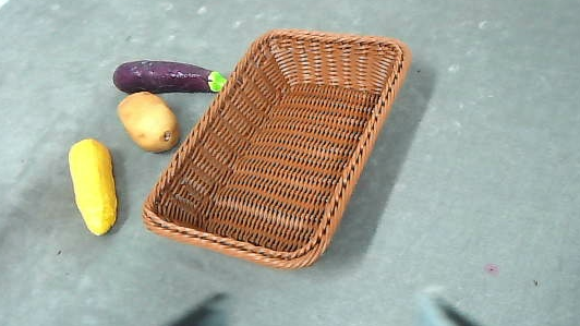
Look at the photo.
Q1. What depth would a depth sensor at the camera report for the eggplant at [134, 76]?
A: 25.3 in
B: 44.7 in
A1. A

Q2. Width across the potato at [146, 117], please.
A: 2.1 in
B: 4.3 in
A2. A

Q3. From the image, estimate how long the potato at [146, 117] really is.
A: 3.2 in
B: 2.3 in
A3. A

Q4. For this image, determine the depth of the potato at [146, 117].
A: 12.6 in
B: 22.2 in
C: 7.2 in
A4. B

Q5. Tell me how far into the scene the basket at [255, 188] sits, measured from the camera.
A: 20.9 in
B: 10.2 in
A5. A

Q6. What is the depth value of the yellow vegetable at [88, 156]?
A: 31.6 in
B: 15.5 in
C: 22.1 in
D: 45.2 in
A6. C

